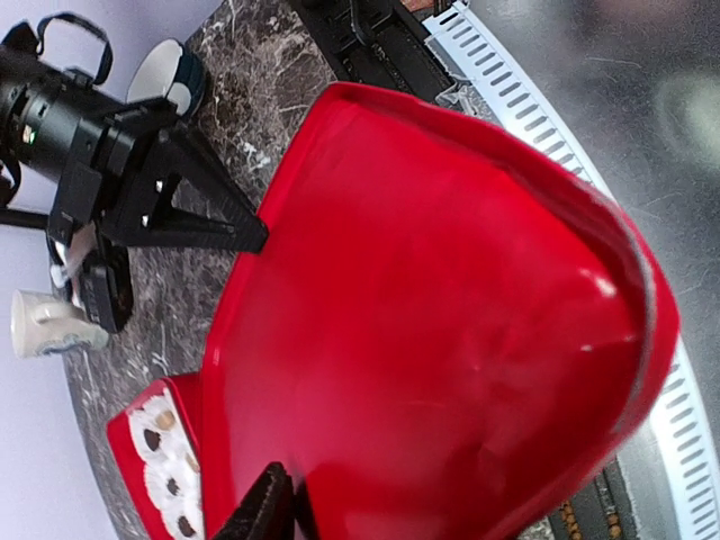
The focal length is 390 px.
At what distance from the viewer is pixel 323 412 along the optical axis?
11.7cm

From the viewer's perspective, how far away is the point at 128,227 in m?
0.171

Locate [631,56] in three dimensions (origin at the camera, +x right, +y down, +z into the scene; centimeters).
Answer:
(19.8, -15.1, 19.2)

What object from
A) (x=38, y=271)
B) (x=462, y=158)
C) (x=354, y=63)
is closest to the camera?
(x=462, y=158)

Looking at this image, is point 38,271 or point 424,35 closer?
point 424,35

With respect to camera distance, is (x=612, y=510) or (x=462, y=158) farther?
(x=612, y=510)

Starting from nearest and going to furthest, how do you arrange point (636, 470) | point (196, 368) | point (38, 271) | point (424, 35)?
point (636, 470)
point (424, 35)
point (196, 368)
point (38, 271)

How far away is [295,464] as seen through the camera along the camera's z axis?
112 mm

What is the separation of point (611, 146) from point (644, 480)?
22.1cm

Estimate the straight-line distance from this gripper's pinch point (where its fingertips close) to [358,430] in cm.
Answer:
1.3

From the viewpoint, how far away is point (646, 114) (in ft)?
0.622

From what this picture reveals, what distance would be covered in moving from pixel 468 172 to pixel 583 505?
24.5cm

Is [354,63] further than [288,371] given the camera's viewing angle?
Yes

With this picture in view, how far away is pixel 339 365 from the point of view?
120mm

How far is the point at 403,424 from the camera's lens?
0.091 meters

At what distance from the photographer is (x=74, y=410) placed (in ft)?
1.844

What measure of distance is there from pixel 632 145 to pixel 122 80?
0.681m

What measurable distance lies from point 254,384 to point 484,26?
294mm

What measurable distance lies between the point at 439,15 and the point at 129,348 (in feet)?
1.699

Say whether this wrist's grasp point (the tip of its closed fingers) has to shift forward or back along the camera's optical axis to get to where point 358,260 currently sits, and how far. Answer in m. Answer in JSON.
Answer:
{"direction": "forward", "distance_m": 0.036}

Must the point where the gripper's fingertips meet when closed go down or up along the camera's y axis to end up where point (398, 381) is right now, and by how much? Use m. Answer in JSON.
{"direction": "up", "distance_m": 0.025}

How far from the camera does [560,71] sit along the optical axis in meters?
0.219

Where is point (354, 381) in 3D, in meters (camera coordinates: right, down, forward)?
(0.001, 0.033, 0.112)

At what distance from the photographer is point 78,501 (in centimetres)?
49.7

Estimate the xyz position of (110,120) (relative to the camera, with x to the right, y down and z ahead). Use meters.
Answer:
(-0.099, -0.062, 0.130)

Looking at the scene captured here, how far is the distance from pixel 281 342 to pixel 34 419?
0.710m

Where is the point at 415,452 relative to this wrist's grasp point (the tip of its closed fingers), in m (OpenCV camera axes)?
(0.013, -0.011, -0.009)
